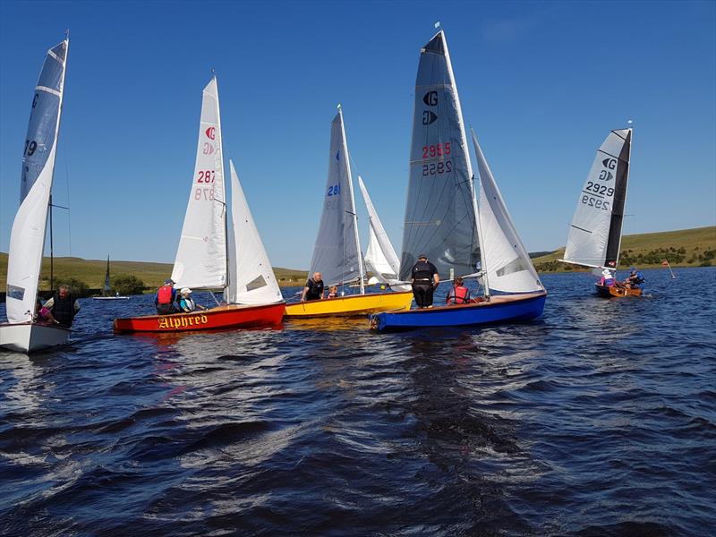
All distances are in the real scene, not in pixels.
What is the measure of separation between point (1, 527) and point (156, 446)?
2.29 meters

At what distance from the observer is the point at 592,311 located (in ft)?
77.7

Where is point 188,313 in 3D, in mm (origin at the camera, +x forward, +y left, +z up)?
(19828, 7139, -1903)

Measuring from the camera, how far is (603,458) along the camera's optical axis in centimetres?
581

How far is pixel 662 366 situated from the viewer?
11023 millimetres

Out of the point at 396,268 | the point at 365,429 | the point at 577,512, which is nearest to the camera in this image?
the point at 577,512

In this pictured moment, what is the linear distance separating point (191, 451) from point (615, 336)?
558 inches

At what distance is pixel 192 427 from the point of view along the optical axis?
25.2ft

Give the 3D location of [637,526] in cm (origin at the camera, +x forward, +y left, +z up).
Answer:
(429, -255, -235)

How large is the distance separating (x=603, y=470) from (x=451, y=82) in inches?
649

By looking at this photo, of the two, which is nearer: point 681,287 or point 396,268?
point 396,268

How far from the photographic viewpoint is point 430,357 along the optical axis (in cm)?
1283

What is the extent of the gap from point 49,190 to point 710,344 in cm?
2200

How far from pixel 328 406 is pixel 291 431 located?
4.64 feet

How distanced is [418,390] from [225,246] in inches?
585

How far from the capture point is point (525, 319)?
61.0ft

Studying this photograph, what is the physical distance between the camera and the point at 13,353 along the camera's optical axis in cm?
1653

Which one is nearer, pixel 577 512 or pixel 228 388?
pixel 577 512

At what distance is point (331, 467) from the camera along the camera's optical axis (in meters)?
5.85

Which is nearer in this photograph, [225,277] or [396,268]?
[225,277]

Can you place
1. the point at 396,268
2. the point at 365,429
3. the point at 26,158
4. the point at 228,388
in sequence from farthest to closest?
the point at 396,268 → the point at 26,158 → the point at 228,388 → the point at 365,429

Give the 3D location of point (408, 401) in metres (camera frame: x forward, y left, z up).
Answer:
(8.68, -0.93, -2.45)

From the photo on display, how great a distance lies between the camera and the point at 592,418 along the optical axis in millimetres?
7348
